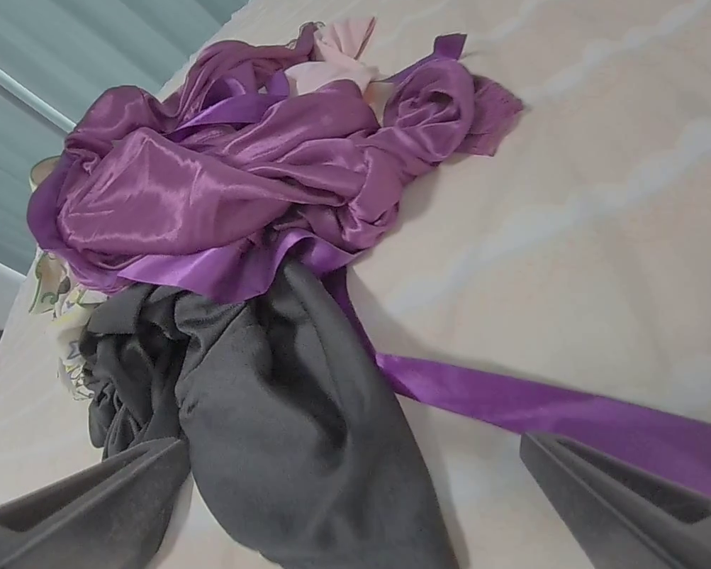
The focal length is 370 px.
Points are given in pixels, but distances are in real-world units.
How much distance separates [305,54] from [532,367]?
11.62 inches

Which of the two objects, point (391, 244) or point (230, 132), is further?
point (230, 132)

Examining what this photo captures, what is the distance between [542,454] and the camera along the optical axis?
0.269ft

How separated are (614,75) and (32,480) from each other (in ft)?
2.27

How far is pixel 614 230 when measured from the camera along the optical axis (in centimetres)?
12.0

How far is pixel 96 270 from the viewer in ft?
0.62

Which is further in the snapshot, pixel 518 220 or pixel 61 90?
pixel 61 90

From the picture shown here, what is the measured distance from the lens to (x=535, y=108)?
0.16m

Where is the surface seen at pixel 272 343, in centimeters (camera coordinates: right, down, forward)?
(-4.1, 2.9, 17.8)

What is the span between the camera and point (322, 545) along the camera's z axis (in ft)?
0.39

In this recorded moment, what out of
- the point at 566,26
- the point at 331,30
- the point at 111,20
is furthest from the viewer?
the point at 111,20

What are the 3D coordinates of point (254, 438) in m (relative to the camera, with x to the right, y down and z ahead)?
(-0.044, 0.067, 0.151)

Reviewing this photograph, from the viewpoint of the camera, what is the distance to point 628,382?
9.8cm

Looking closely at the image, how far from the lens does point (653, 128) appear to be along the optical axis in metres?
0.12

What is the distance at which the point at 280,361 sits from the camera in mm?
172

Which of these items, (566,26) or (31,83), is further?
(31,83)

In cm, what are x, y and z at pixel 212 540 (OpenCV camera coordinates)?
(-7.3, 13.4, 16.2)

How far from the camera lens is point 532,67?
0.566 feet

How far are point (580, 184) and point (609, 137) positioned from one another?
1.12 inches

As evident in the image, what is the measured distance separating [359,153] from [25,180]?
234.7 centimetres

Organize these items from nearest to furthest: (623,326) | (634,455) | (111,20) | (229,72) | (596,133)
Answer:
(634,455) < (623,326) < (596,133) < (229,72) < (111,20)

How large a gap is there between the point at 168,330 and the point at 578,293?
0.20 metres

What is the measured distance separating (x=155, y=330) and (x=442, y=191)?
0.597ft
